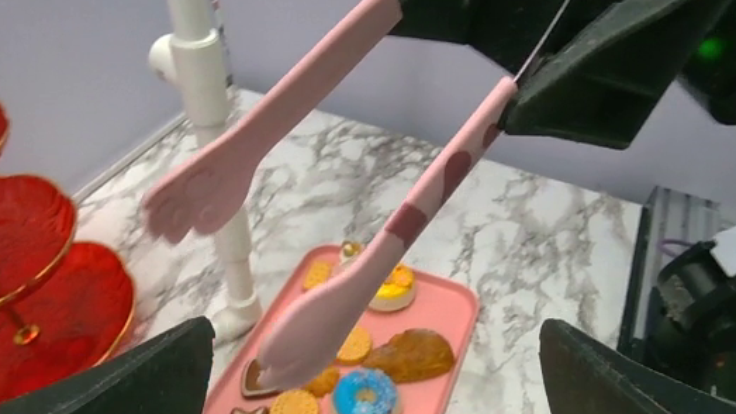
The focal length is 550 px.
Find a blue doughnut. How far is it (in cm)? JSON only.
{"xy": [362, 413], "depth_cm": 51.3}
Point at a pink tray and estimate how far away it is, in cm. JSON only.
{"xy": [443, 307], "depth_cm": 64.8}
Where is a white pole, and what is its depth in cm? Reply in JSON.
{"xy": [187, 57], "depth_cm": 38.5}
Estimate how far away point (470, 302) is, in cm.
65.4
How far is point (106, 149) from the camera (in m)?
0.793
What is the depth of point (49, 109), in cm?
69.2
